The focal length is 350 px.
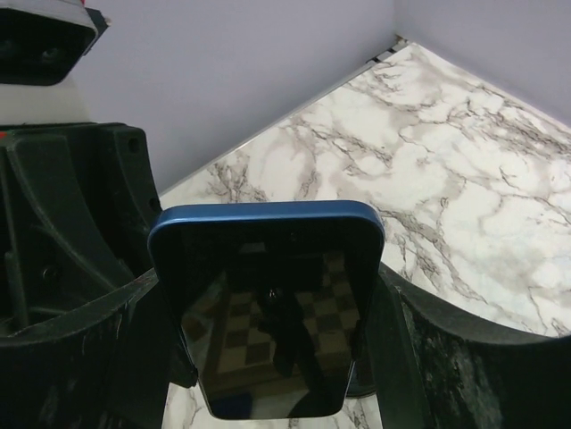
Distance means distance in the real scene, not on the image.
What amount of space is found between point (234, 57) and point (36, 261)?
0.40 m

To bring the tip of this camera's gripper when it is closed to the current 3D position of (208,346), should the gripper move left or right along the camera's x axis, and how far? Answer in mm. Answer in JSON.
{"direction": "left", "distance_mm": 24}

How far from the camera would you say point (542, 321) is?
11.85 inches

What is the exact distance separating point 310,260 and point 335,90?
0.47 metres

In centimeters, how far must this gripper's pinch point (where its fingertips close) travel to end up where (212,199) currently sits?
35.7

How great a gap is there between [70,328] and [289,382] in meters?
0.10

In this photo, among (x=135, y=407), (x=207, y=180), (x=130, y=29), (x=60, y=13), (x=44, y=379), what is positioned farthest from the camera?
(x=207, y=180)

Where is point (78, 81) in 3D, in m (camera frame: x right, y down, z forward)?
(-0.247, -0.158, 0.408)

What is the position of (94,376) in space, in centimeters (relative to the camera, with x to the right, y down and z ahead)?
(-4.4, 3.6, 7.8)

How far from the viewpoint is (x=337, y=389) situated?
152 millimetres

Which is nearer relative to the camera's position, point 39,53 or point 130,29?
point 39,53

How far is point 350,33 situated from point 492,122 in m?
0.25

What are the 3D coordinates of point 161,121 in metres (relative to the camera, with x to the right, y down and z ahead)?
(-0.176, -0.133, 0.488)

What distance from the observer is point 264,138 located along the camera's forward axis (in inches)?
20.52

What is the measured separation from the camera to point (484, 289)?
12.90 inches

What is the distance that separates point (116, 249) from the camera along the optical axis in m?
0.18

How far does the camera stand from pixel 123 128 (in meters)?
0.17

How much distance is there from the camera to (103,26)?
0.15 metres

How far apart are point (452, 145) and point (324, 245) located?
38.0cm

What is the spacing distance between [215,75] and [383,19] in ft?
0.93

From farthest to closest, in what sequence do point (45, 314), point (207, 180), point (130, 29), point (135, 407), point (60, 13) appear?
point (207, 180)
point (130, 29)
point (45, 314)
point (60, 13)
point (135, 407)

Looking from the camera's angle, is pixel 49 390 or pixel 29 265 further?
pixel 29 265

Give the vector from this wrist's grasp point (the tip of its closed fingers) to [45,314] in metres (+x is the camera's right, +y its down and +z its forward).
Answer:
(-0.102, 0.024, 0.005)

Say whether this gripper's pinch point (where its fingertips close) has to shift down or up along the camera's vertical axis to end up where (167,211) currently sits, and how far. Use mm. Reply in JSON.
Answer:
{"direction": "up", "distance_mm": 21}

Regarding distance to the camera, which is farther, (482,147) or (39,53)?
(482,147)

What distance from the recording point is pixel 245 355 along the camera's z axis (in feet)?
0.44

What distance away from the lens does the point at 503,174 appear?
381 millimetres
